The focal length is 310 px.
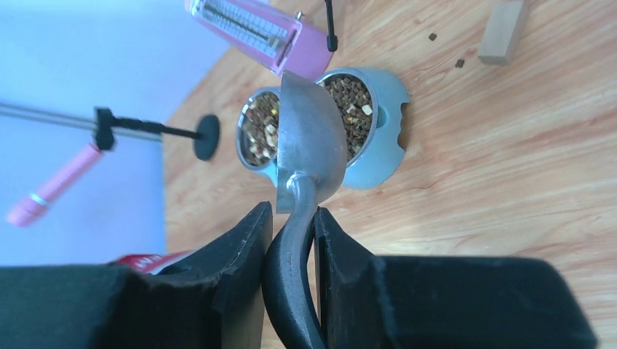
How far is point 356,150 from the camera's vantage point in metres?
0.374

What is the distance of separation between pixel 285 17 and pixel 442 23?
205 millimetres

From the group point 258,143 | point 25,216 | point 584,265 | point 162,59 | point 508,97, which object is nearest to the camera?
point 584,265

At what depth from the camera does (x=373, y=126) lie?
34.0 cm

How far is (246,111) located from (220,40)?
0.263 metres

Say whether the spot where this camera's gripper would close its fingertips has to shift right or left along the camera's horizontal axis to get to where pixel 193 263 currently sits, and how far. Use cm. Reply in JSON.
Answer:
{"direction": "left", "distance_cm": 2.2}

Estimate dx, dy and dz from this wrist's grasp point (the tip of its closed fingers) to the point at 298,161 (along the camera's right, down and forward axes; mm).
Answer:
(3, -23, 5)

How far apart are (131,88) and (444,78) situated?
0.754 m

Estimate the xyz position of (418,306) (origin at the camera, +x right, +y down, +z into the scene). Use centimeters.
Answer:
(1.1, 1.3, 3.1)

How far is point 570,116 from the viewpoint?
0.851 ft

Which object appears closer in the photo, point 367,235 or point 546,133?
point 546,133

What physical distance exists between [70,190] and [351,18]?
0.806 metres

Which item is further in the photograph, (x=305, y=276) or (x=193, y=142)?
(x=193, y=142)

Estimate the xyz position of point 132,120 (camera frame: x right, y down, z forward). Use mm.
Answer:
(-343, -104, 617)

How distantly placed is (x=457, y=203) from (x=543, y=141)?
3.63 inches

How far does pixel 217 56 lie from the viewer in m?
0.734

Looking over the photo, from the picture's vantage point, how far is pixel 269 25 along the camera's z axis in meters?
0.417

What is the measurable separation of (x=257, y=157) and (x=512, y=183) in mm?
366

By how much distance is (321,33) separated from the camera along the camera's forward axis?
447 millimetres

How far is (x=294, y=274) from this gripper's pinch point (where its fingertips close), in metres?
0.047

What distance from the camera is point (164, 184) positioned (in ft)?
3.028

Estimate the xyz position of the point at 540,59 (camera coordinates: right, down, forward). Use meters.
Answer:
(0.212, -0.102, 0.279)

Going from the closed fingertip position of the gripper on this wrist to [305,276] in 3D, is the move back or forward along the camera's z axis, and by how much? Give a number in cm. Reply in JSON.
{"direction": "back", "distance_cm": 4.3}

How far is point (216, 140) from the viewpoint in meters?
0.692

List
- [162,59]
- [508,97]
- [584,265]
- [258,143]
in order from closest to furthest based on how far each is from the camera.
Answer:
[584,265] → [508,97] → [258,143] → [162,59]

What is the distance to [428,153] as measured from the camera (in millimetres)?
346

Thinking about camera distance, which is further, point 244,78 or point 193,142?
point 193,142
